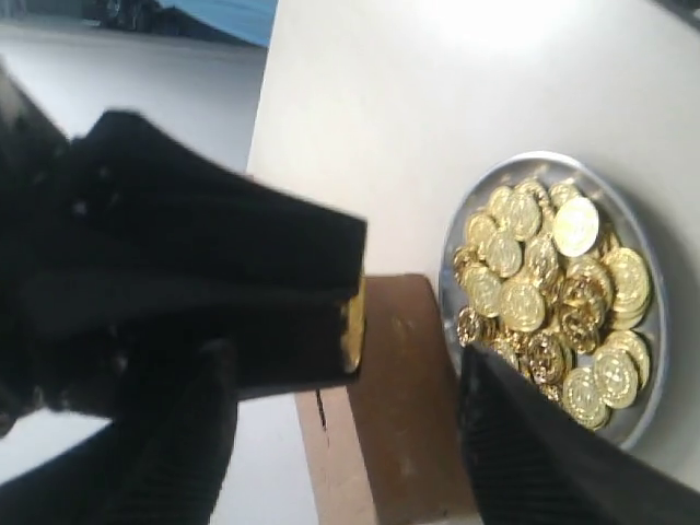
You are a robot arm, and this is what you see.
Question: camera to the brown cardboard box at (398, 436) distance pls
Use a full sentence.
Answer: Relative to the camera, the brown cardboard box at (398, 436) sits at a depth of 40.6 cm.

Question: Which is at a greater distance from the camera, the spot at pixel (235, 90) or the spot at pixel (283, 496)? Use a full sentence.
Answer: Of the two, the spot at pixel (235, 90) and the spot at pixel (283, 496), the farther is the spot at pixel (235, 90).

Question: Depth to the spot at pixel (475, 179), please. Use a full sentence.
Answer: From the lens, the spot at pixel (475, 179) is about 43.0 cm away.

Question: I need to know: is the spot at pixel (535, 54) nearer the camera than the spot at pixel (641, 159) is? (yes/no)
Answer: no

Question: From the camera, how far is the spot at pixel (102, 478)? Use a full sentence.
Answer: The spot at pixel (102, 478) is at a depth of 6.6 cm.

